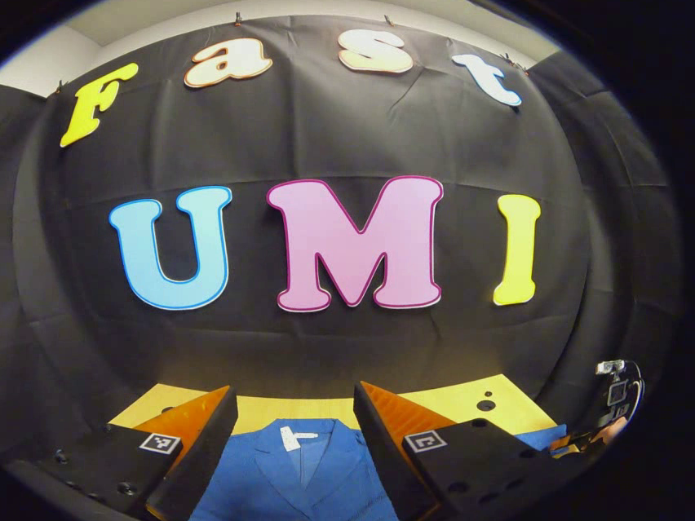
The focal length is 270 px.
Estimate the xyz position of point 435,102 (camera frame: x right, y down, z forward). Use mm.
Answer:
(221, -402, 466)

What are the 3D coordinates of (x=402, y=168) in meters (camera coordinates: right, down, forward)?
(0.119, -0.212, 0.499)

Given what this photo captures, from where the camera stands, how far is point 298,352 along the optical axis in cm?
57.1

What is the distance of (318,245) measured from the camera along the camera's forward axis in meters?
0.515

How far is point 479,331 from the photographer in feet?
1.880

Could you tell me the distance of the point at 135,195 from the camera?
1.468ft

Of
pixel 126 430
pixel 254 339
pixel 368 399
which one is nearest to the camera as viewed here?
pixel 126 430

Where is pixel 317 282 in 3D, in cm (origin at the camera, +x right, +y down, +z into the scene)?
(-6.1, 5.1, 53.3)

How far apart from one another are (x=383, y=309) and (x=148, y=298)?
1.853 feet

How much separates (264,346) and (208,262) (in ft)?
0.854

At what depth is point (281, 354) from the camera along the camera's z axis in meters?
0.568

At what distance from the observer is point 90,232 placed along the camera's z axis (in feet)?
1.443

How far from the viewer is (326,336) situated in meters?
0.567

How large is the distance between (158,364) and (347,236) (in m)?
0.662

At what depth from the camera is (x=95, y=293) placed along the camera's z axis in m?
0.475

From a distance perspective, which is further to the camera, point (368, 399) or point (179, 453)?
point (368, 399)

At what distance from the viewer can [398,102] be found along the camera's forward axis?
47.2 centimetres

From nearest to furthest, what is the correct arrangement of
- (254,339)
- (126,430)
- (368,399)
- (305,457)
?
(126,430), (368,399), (305,457), (254,339)

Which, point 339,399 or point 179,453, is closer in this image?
point 179,453

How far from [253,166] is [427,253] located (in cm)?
41.3

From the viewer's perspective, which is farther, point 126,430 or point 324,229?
point 324,229

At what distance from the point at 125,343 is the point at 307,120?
834mm

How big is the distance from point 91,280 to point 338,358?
2.408ft
